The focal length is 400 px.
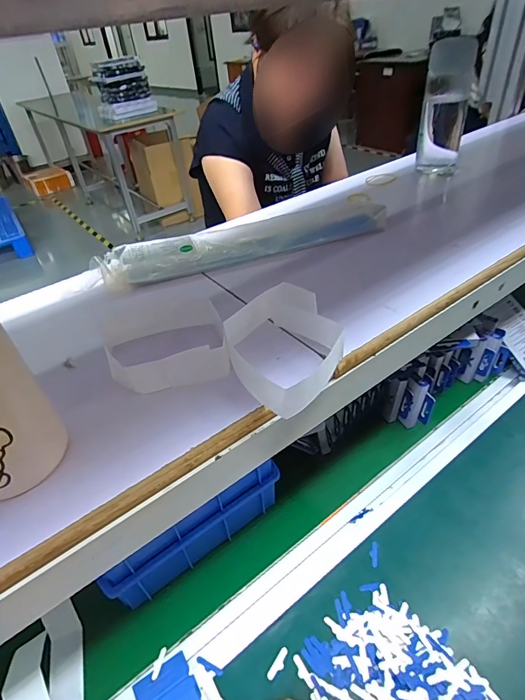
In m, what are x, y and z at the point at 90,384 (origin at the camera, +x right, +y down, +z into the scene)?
(-0.134, 0.027, 0.310)

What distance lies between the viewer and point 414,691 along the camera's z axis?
1.082 ft

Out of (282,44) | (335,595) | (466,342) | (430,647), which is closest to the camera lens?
(430,647)

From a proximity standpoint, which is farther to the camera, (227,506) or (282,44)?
(282,44)

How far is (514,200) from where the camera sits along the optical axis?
874 mm

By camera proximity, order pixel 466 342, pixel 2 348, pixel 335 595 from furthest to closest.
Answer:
pixel 466 342
pixel 335 595
pixel 2 348

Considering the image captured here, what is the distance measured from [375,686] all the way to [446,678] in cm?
5.9

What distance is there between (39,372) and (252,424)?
0.604 ft

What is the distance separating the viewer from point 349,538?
0.43 metres

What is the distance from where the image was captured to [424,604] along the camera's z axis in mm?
379

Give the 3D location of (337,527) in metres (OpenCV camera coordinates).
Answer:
(0.085, 0.200, 0.449)

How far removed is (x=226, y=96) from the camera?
2.959 feet

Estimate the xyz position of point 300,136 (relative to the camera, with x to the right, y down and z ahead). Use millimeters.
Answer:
(91, -508, 955)

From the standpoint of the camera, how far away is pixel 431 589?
1.270 ft

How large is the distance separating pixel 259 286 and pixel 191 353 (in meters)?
0.14

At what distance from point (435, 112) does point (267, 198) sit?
45.3 centimetres

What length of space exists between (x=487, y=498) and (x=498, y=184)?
739 mm

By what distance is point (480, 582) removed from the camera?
392mm

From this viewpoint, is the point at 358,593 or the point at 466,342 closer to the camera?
the point at 358,593

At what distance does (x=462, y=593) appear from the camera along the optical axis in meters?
0.39

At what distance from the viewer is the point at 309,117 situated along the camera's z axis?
0.91m

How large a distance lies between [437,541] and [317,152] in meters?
0.90

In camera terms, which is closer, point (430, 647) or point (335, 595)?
point (430, 647)
